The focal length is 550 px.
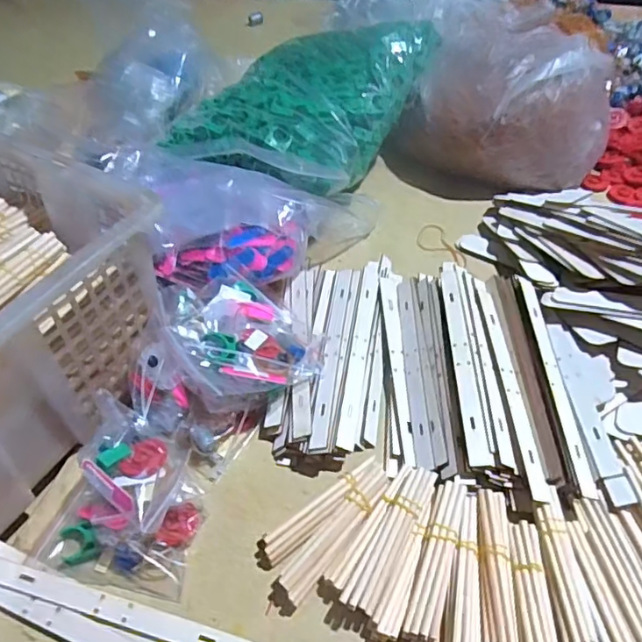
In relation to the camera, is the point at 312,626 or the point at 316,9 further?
the point at 316,9

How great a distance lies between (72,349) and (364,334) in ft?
0.783

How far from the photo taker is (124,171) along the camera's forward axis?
53.8 cm

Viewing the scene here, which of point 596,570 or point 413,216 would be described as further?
point 413,216

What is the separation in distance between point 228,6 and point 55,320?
887 millimetres

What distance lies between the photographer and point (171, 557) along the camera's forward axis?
385mm

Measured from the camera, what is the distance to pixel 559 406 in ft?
1.383

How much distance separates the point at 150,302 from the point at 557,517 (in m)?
0.339

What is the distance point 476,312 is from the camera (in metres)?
0.491

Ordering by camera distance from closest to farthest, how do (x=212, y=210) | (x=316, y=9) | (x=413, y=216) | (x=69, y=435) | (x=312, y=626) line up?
(x=312, y=626) < (x=69, y=435) < (x=212, y=210) < (x=413, y=216) < (x=316, y=9)

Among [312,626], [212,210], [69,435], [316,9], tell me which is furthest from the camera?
[316,9]

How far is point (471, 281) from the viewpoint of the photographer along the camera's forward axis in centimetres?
51.6

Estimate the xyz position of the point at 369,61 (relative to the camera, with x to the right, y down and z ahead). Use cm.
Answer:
(5.6, -29.8, 63.2)

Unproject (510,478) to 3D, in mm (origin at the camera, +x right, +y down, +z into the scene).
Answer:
(138, 115, 400)

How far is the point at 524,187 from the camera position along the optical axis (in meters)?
0.646

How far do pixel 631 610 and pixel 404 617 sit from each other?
0.478 feet

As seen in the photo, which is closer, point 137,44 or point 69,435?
point 69,435

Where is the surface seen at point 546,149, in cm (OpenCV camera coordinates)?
(25.3, -19.2, 61.5)

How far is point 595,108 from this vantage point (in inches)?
25.03

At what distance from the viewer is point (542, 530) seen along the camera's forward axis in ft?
1.229

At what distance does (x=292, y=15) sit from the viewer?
106.6 centimetres

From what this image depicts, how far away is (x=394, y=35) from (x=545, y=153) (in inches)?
8.88

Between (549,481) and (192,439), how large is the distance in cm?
26.6
